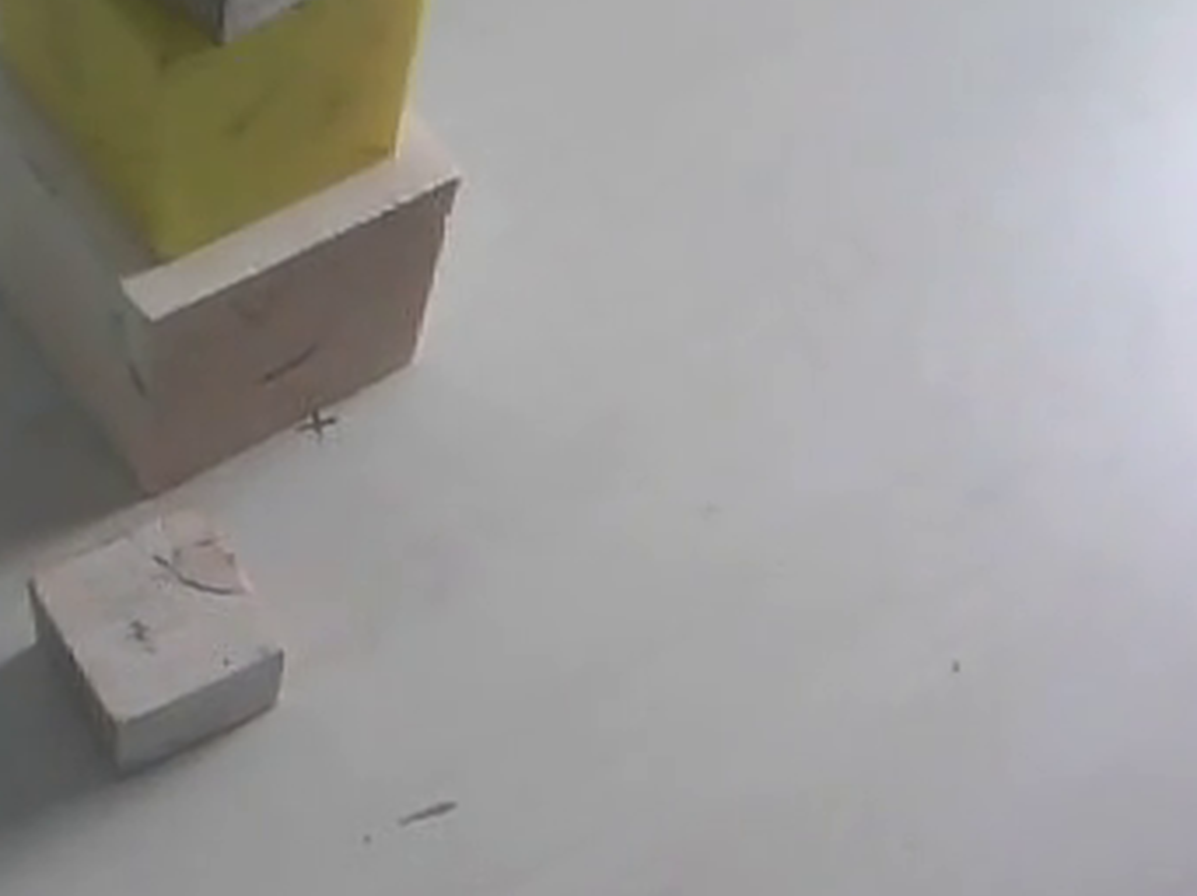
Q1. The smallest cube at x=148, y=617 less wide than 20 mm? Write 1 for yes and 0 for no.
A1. 0

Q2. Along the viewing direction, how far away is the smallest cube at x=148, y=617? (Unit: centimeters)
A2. The depth is 37.0 cm.

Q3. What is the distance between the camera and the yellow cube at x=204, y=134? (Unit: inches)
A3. 12.9 in or so.

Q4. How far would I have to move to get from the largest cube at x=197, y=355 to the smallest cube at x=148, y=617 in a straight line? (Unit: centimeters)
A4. It comes to 5.8 cm.

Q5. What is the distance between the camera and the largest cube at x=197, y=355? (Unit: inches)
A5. I'd say 14.7 in.

